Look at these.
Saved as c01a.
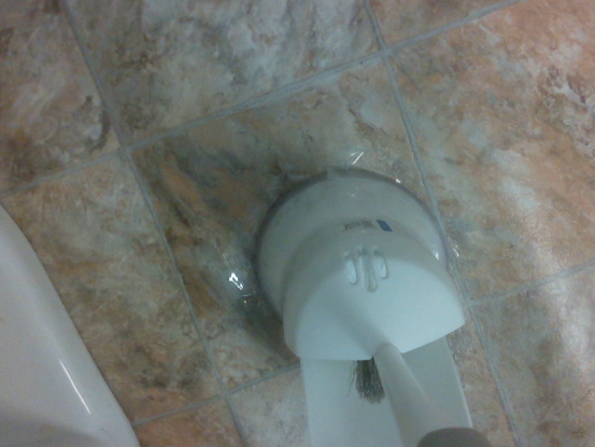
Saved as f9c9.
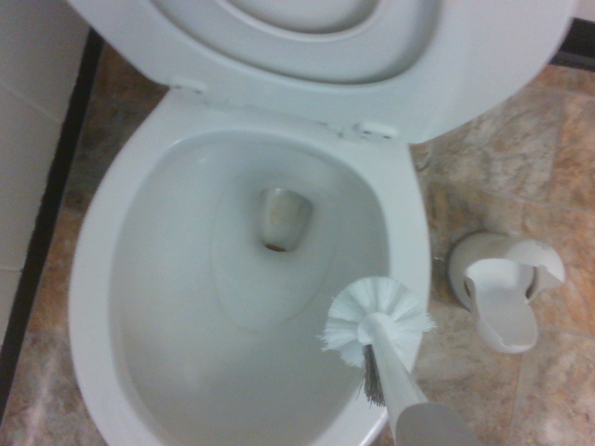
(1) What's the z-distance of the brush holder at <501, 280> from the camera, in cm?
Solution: 80.6
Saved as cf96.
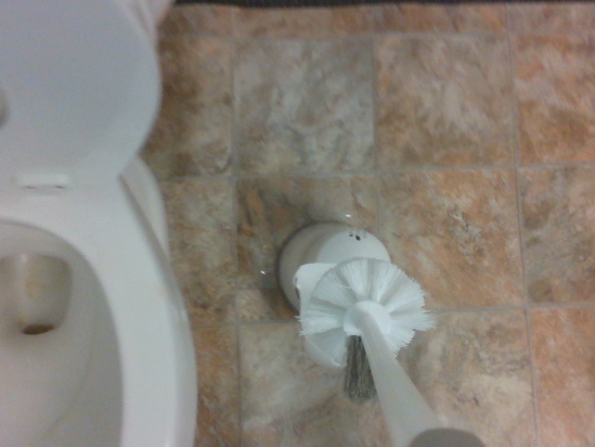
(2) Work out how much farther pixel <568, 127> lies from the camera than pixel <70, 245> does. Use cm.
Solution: 40.5
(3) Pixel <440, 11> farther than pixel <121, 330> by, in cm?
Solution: 41.5
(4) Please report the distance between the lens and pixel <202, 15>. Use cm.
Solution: 89.0
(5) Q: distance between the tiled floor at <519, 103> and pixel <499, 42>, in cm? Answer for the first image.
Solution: 4.4
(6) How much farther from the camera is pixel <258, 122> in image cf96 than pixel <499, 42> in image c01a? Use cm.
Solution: 44.0
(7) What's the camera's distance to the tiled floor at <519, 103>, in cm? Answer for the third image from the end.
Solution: 45.4
